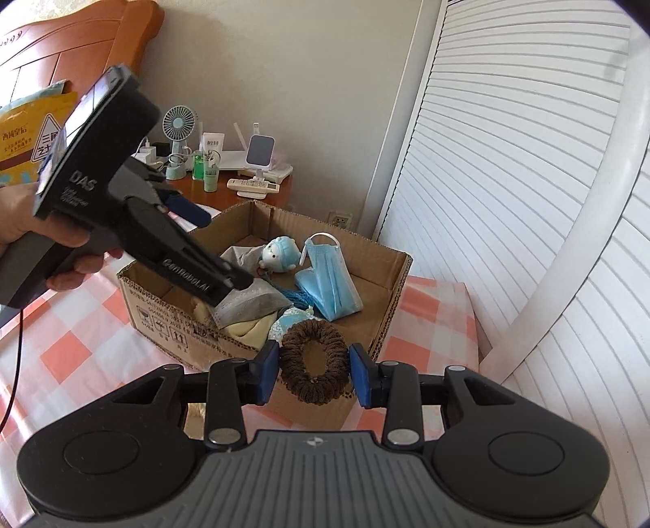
How far does the spot at (263, 85) lie from the point of view of this shot? A rough figure will do.

80 centimetres

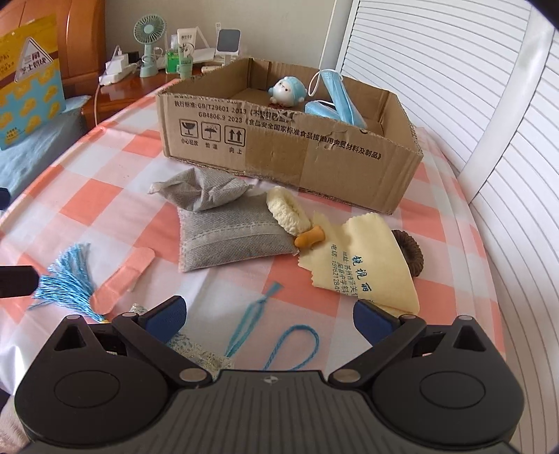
How far does the spot at (143, 59) lie from the point of view of this shot? A rough figure will do.

59 centimetres

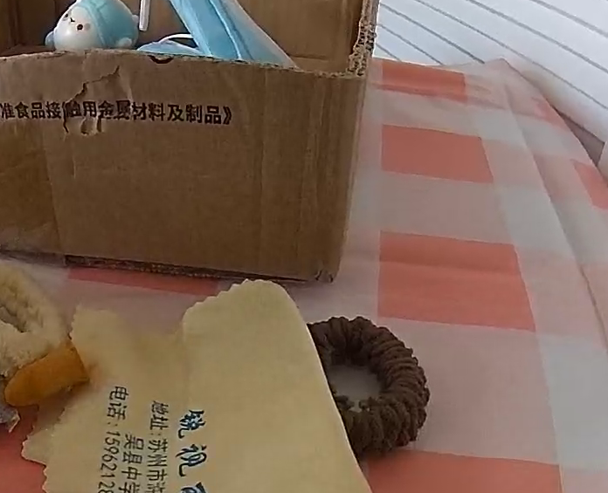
How far does the spot at (603, 72) lie from the point of view of this shot? A rough figure will do.

42 centimetres

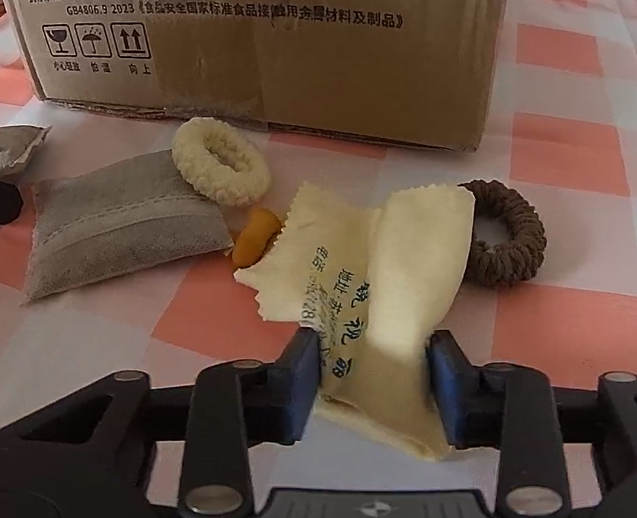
How far does the spot at (515, 465) lie from the point of view of this shot? A rough figure will do.

6 centimetres

